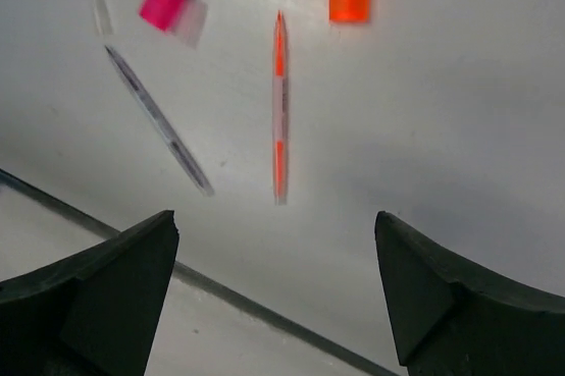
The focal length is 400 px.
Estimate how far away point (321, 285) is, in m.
0.340
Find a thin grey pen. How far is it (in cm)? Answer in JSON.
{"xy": [157, 118], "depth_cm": 32.7}
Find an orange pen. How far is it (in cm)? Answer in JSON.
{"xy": [279, 107], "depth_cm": 30.2}
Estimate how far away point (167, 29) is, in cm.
30.2
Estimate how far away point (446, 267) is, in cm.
9.2
